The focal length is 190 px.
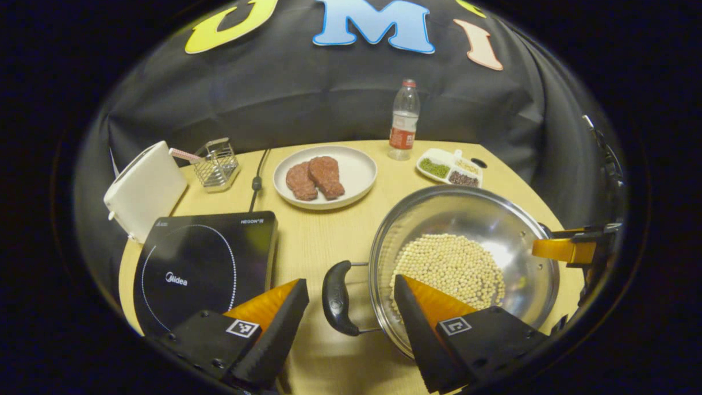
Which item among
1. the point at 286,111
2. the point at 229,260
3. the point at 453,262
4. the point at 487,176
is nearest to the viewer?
the point at 229,260

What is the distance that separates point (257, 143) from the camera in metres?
0.46

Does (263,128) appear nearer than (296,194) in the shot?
No

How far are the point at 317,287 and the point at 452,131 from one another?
0.60m

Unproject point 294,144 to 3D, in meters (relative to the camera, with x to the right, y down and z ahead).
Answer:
(-0.163, -0.175, 0.490)

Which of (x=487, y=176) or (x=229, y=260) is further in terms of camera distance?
(x=487, y=176)

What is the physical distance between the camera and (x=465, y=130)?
18.99 inches

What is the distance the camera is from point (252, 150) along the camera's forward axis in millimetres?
475

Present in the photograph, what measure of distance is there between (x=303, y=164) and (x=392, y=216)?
26.6 centimetres

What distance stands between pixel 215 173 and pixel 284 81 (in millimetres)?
301

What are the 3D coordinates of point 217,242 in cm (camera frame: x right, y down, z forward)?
(-17.2, 6.6, 18.4)

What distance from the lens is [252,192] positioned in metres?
0.34

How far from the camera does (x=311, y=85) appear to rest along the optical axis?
14.65 inches

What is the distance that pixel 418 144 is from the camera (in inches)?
19.26

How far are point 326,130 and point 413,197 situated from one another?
1.225ft

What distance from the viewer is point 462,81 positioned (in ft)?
1.14

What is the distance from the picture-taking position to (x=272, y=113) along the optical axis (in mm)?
408
